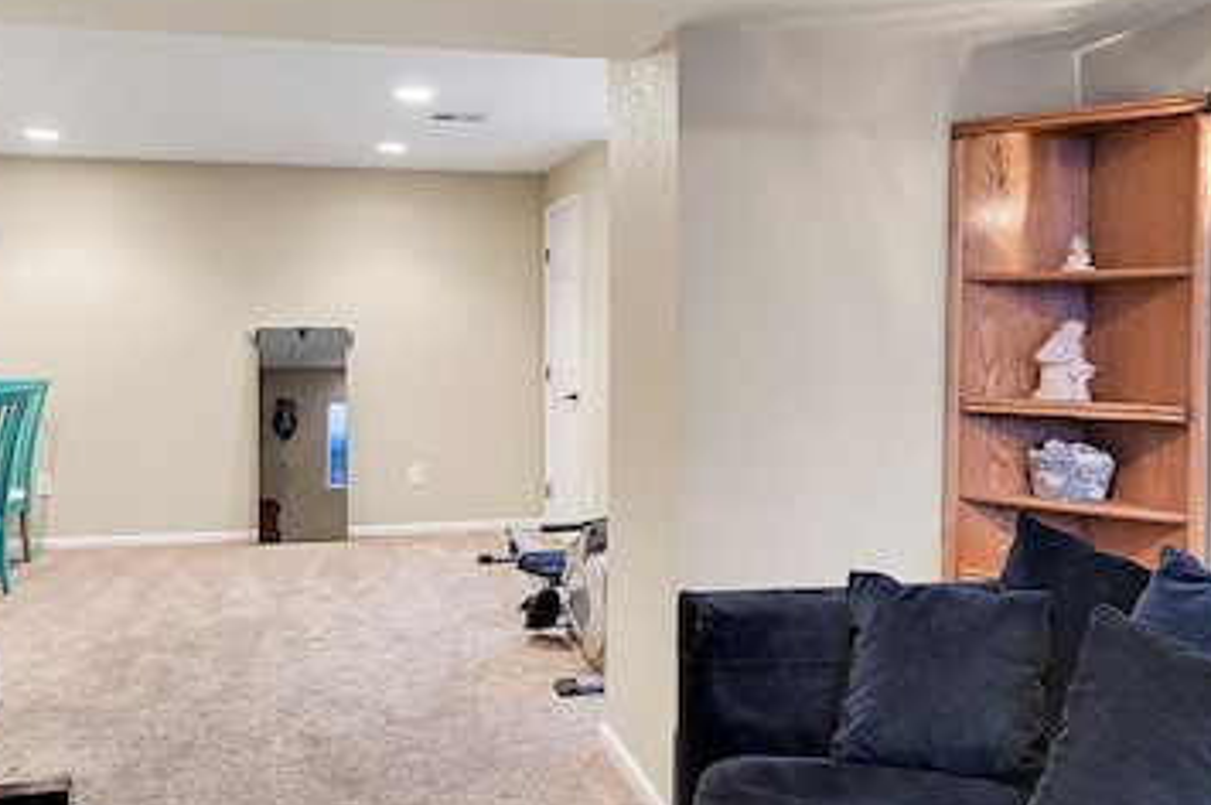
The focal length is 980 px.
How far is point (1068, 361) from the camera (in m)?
2.75
